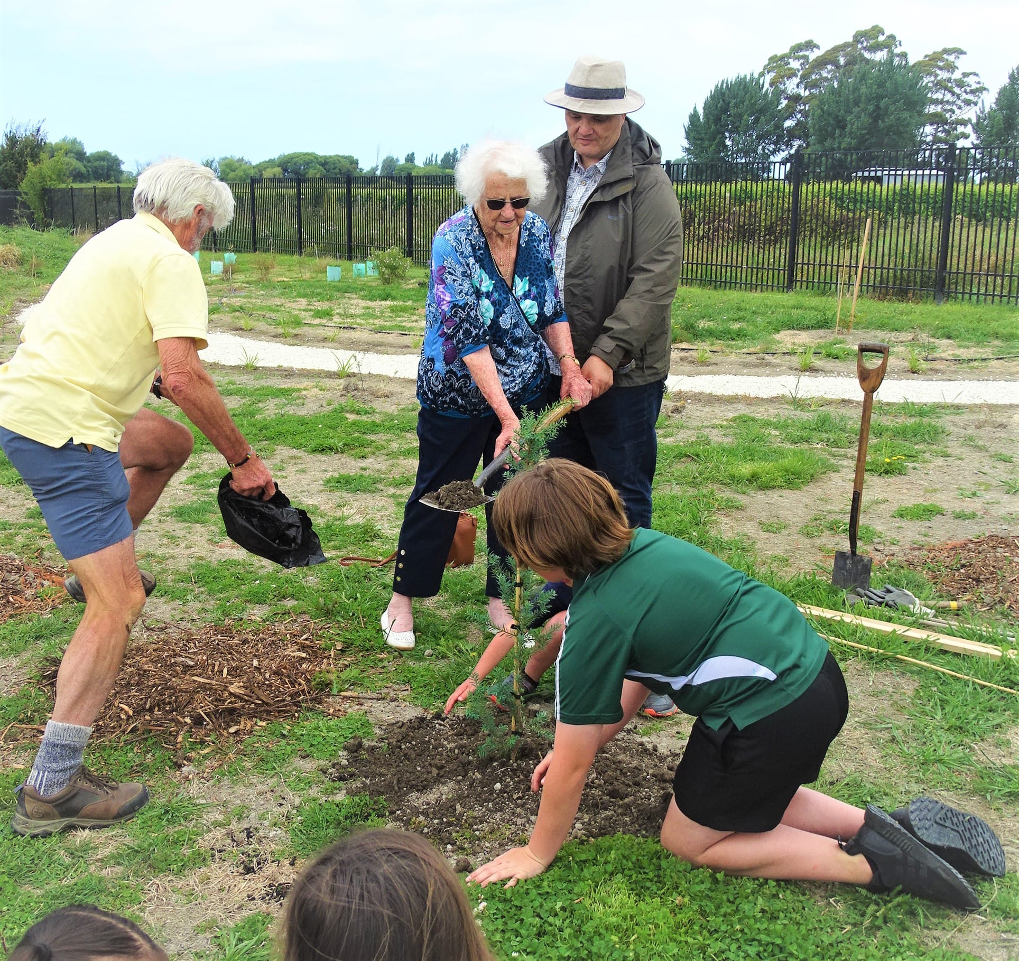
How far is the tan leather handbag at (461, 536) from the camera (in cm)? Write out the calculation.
Opposite edges: (471, 514), (456, 567)
Actual size ≈ 24.4 cm
Apparent size = sqrt((471 - 456)^2 + (567 - 514)^2) = 55 px
Focal length ≈ 970 px
Depth = focal length * actual size / apparent size = 970 * 24.4 / 55 = 430.3 cm
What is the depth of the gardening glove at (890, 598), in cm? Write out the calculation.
Opposite edges: (848, 595), (934, 610)
Actual size ≈ 40.0 cm
Apparent size = sqrt((934 - 848)^2 + (610 - 595)^2) = 87 px
Depth = focal length * actual size / apparent size = 970 * 40.0 / 87 = 446.0 cm
